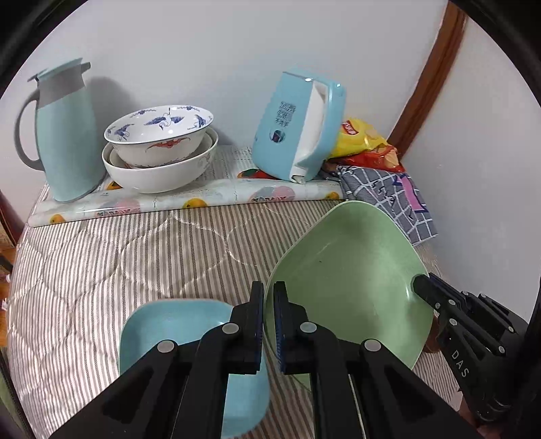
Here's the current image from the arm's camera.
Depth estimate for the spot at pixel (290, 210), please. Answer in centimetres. 35.0 centimetres
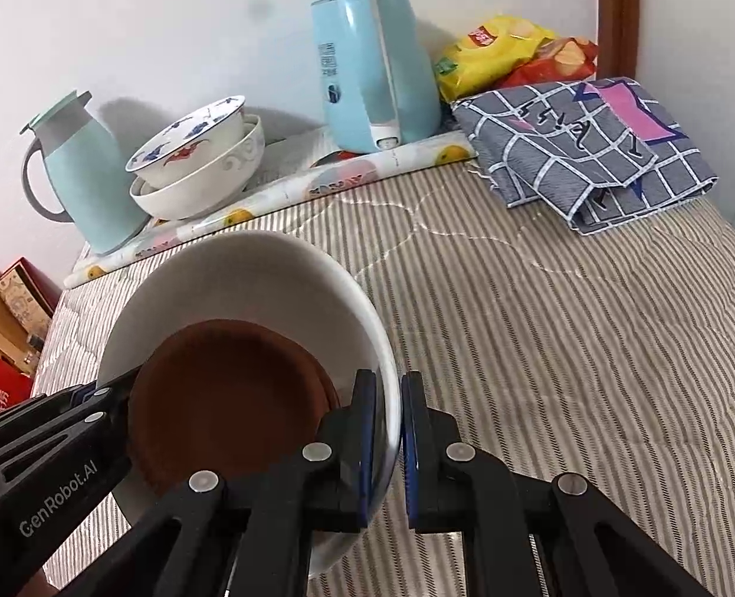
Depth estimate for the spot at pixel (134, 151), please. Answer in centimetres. 47.3 centimetres
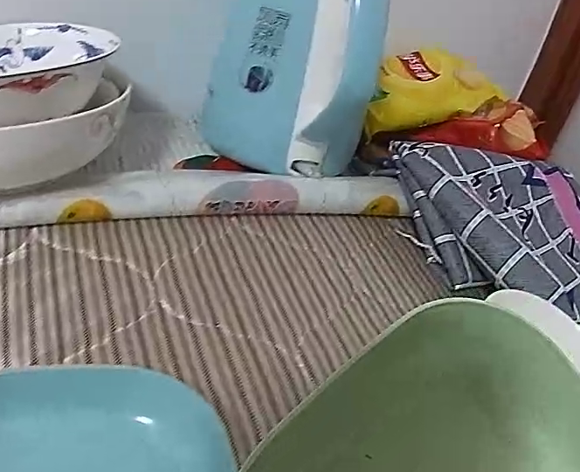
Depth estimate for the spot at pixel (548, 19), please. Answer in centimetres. 67.0 centimetres
